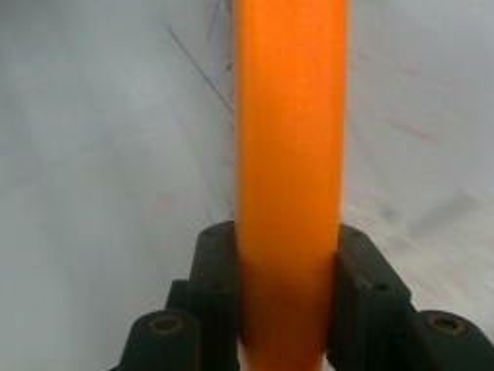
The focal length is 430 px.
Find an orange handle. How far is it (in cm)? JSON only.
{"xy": [289, 30], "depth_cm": 8.0}
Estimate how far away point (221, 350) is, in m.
0.078
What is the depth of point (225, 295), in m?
0.076
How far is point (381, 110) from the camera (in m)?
0.165
